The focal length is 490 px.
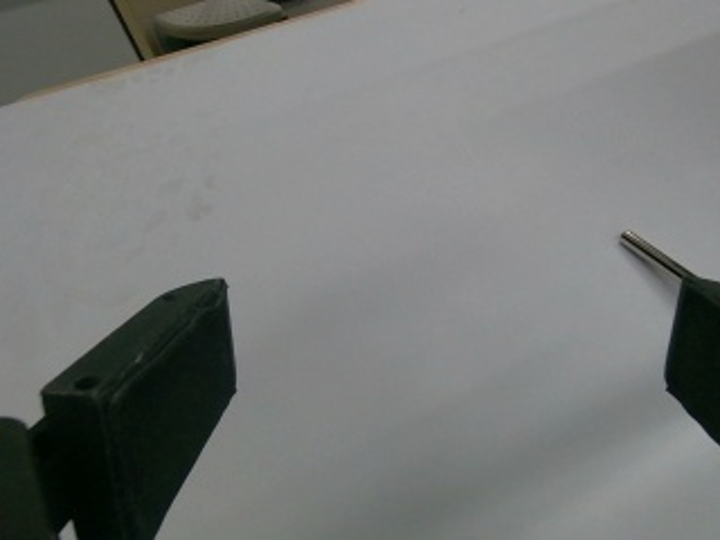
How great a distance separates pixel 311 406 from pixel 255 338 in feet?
0.127

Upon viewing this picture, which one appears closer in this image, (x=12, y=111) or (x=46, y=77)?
(x=12, y=111)

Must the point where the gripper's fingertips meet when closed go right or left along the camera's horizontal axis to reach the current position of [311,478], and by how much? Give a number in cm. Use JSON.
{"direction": "left", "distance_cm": 3.3}

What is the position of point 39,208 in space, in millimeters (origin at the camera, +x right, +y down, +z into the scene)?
(-168, -33, 269)

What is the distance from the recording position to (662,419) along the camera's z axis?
0.480ft

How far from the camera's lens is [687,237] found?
0.624 ft

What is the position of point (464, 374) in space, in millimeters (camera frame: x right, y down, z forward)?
(37, 36, 168)

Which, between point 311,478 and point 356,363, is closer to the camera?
point 311,478

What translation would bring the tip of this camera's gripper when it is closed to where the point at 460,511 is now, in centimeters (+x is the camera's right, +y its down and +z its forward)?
(1.1, 6.3, 2.8)

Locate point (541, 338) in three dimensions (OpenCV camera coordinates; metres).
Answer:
(0.065, 0.025, 0.172)

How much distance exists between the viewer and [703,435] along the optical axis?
0.141m

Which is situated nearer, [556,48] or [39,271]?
[39,271]

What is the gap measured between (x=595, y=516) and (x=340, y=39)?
32.7cm

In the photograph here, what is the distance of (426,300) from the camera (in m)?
0.191

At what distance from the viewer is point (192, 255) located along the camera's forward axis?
0.228 m

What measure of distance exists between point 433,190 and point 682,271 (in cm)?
11.0

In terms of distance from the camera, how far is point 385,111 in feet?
0.921

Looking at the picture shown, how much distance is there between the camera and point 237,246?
0.746 ft

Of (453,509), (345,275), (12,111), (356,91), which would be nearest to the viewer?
(453,509)

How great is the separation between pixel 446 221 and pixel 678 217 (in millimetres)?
99

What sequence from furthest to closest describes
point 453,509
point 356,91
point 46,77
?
point 46,77 > point 356,91 > point 453,509

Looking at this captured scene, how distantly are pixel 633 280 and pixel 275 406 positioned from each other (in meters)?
0.142

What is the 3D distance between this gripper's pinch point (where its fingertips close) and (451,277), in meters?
0.086

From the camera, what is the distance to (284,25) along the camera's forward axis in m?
0.375

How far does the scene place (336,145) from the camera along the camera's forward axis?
266 millimetres

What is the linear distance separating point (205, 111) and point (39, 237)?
0.118 m

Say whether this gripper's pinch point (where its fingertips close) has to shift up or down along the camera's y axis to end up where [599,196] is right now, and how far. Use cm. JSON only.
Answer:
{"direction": "up", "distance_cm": 4.1}
